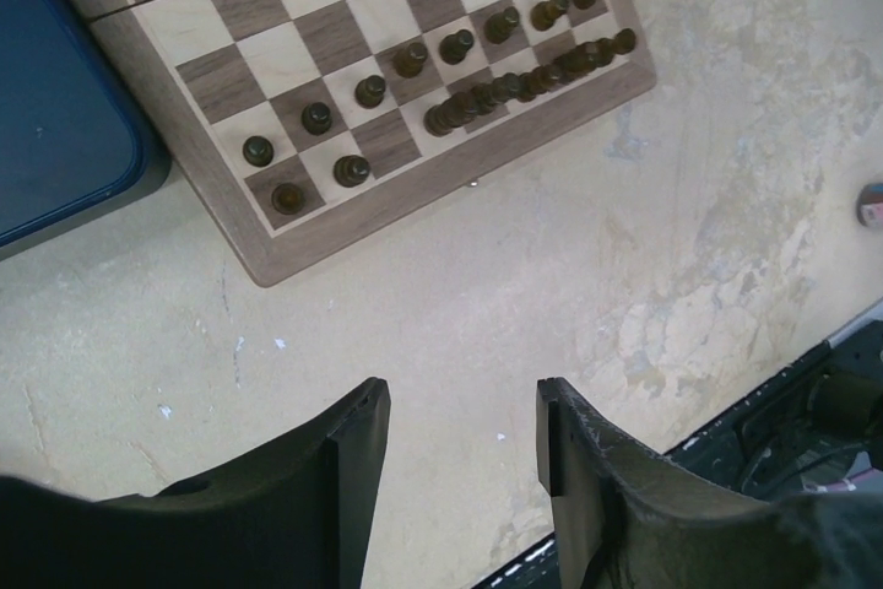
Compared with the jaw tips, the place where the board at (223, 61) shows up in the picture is higher.
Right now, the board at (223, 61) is 0.22 metres from the gripper tips.
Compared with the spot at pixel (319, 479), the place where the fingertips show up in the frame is higher.
